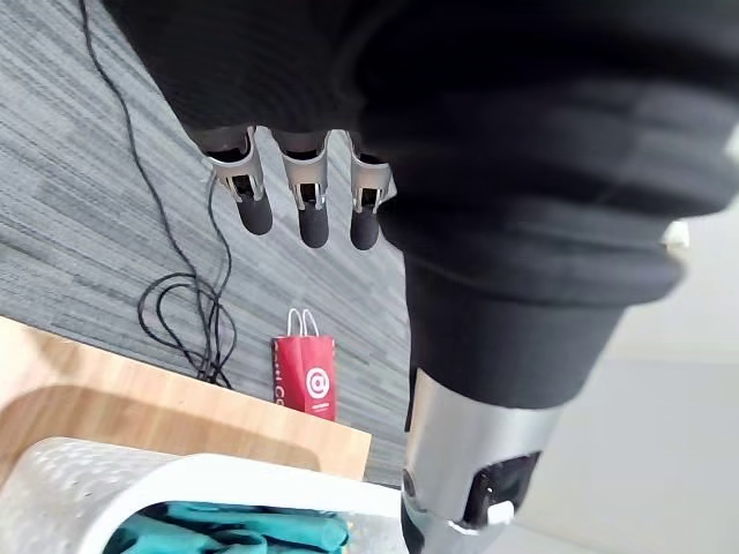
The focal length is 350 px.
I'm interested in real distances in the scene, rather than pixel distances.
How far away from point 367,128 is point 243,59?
28 millimetres

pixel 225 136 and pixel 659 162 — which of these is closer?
pixel 659 162

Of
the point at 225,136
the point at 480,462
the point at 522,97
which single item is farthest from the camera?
the point at 225,136

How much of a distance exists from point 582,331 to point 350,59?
63 mm

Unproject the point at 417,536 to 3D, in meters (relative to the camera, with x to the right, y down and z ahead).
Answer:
(0.009, 0.057, 0.081)

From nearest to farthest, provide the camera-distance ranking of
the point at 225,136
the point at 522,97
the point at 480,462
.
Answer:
the point at 522,97, the point at 480,462, the point at 225,136

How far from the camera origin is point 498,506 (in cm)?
7.5

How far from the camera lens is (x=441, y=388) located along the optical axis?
0.070 metres

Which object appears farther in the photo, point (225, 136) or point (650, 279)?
point (225, 136)

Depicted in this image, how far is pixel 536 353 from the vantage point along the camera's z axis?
2.49 inches

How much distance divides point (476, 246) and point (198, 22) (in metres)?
0.061

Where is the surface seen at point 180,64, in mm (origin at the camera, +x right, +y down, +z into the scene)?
(-40, -45, 70)

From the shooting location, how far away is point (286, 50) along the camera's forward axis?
0.203ft

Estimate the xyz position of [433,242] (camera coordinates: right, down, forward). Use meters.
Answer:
(0.009, -0.008, 0.060)

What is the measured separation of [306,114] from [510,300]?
0.193 feet

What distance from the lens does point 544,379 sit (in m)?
0.066

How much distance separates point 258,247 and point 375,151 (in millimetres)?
809

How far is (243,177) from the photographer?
147 millimetres

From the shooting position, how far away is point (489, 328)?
0.205 ft

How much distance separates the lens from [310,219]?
18.2 cm

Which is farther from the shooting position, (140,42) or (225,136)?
(225,136)

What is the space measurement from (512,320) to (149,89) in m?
0.811

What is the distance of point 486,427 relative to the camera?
68 mm
